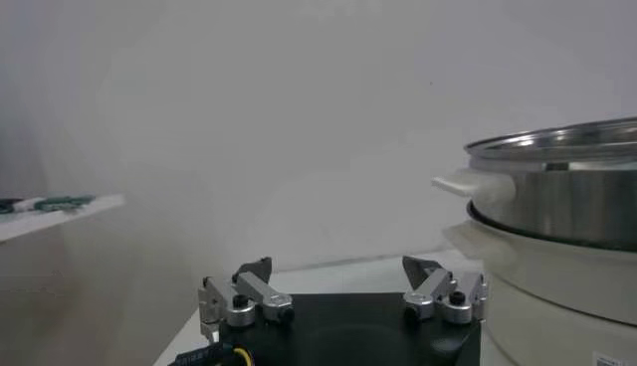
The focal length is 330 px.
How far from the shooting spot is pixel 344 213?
659mm

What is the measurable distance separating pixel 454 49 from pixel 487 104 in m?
0.121

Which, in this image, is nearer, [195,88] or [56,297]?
[195,88]

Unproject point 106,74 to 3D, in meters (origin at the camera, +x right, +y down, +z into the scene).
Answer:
(-0.417, -0.218, 0.629)

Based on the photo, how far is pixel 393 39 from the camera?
0.601 meters

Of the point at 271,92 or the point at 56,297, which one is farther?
the point at 56,297

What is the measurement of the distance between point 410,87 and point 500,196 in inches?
15.40

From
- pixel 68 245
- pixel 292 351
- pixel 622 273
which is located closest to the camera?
pixel 292 351

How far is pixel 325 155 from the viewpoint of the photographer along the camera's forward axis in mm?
641

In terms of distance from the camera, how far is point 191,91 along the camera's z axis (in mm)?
629

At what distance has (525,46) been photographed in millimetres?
596

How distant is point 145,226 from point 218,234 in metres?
0.154

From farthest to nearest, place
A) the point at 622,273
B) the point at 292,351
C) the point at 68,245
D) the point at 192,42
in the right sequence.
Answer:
the point at 68,245 > the point at 192,42 > the point at 622,273 > the point at 292,351

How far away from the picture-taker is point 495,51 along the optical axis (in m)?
0.599

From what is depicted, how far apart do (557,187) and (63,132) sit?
815 mm

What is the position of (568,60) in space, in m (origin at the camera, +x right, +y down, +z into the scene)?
(0.457, -0.233, 0.598)

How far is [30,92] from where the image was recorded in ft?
2.101

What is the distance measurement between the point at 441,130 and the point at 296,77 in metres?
0.296

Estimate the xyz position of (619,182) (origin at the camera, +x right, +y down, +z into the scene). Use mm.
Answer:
(196, -2, 213)

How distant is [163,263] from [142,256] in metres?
0.047

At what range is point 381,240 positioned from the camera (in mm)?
666

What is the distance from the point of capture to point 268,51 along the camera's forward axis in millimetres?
612

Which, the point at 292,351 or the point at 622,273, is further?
the point at 622,273
